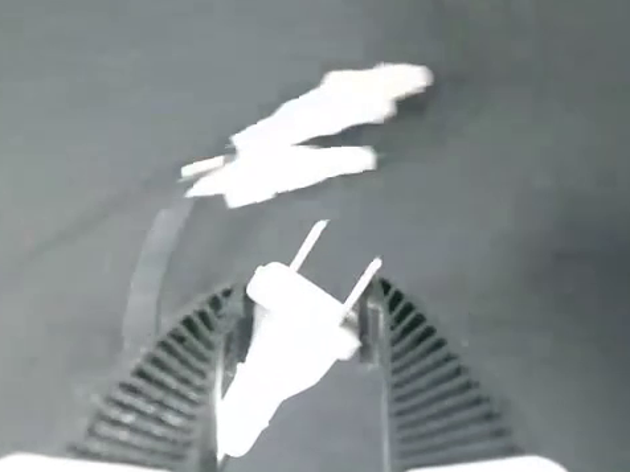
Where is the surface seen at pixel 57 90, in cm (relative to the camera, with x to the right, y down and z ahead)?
(-9.1, -5.1, 21.3)

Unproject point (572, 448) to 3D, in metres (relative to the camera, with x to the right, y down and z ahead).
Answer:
(0.079, 0.065, 0.186)

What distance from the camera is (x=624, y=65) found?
0.573 feet

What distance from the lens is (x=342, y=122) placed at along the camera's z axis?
193 millimetres

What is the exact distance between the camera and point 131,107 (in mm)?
207

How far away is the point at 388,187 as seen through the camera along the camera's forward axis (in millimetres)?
191

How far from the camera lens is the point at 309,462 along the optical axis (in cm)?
20.7

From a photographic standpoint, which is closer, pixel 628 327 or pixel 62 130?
pixel 628 327

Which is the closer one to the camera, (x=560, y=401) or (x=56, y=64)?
(x=560, y=401)

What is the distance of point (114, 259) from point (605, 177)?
0.542 feet

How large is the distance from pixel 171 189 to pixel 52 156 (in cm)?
4.7

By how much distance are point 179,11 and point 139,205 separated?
0.067 m

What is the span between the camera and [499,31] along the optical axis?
181mm

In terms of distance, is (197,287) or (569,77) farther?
(197,287)

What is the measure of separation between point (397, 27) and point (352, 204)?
5.8 cm

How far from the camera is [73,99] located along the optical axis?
212mm

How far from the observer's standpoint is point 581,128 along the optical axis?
178 mm

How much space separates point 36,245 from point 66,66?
65 mm

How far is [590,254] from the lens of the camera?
0.591 ft

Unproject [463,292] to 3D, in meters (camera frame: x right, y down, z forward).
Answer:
(0.047, 0.018, 0.189)

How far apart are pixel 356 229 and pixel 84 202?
0.098 m
